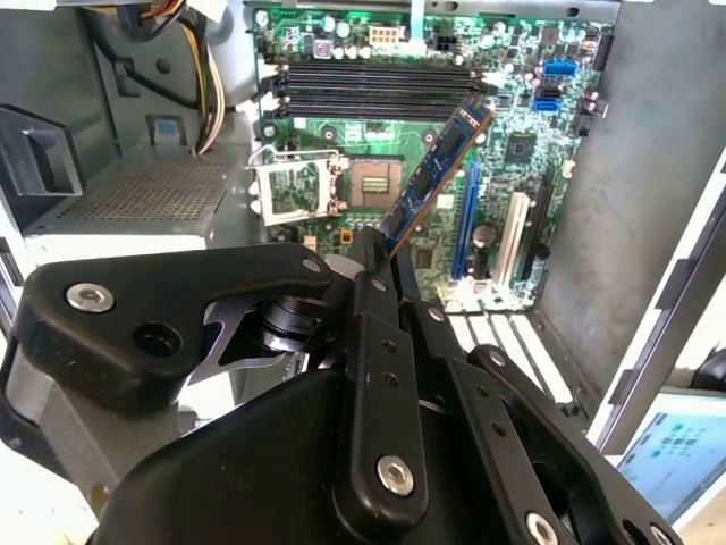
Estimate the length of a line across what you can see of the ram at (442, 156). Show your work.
Physical size ≈ 5.1 cm
Endpoints: (386, 236), (480, 105)
Size in pixels = √((480 - 386)² + (236 - 105)²) = 161 px
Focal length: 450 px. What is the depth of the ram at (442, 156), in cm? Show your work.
Distance from the camera = focal length × physical size / size in pixels = 450 × 5.1 / 161 = 14.3 cm
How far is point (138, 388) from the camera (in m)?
0.065
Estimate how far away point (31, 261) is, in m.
0.205
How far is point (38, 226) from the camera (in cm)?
21.2
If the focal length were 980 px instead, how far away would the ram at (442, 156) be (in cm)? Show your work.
Distance from the camera = focal length × physical size / size in pixels = 980 × 5.1 / 161 = 31.0 cm
